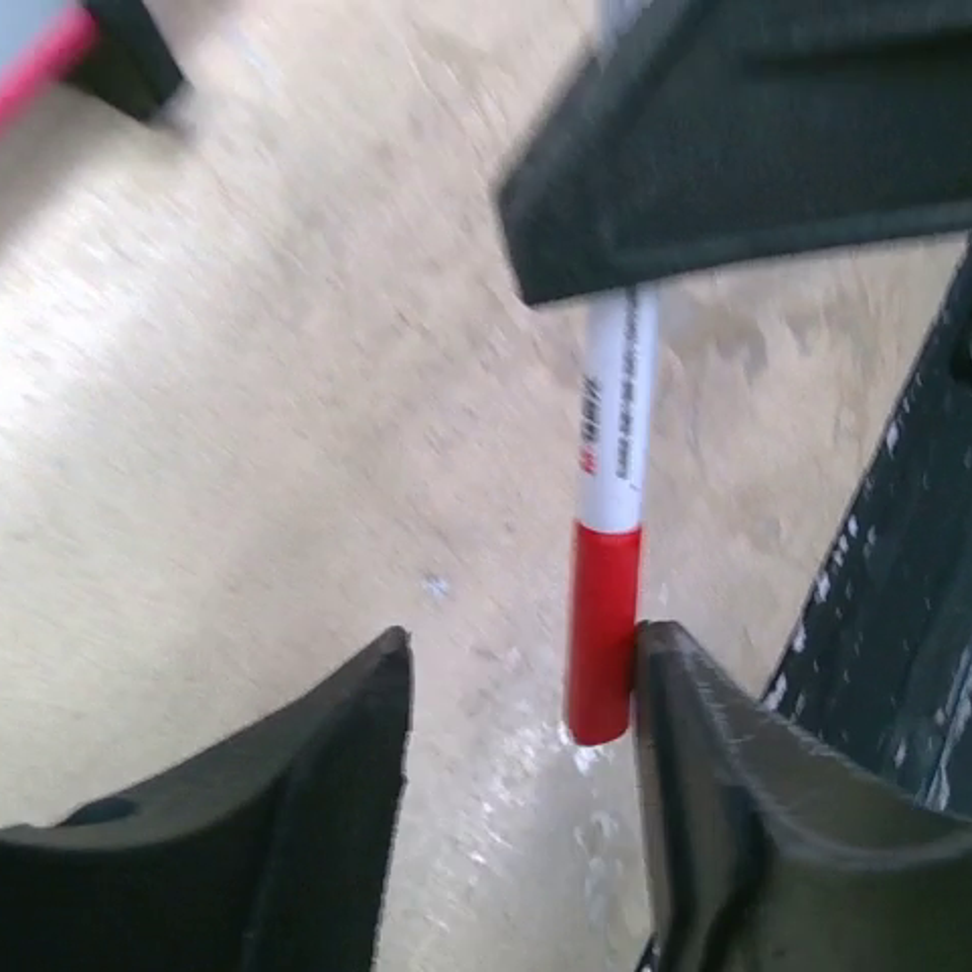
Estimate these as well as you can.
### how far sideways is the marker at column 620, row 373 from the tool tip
13 mm right.

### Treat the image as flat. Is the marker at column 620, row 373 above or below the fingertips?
Above.

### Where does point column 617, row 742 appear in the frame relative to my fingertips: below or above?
Below.

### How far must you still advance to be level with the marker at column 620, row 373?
9 mm.

